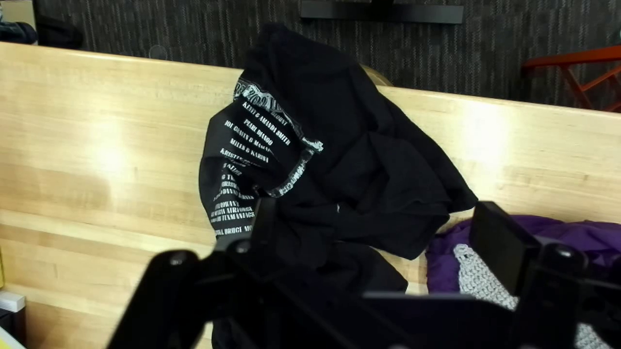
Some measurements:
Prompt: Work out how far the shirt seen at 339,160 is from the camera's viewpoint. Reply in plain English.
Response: Around 43.9 centimeters.

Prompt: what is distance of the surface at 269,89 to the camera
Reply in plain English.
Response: Looks like 40.3 centimeters.

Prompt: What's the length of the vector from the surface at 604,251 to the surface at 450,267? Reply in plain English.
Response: Best guess: 17.1 centimeters.

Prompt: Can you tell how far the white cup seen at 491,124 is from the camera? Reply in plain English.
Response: This photo doesn't show any white cup.

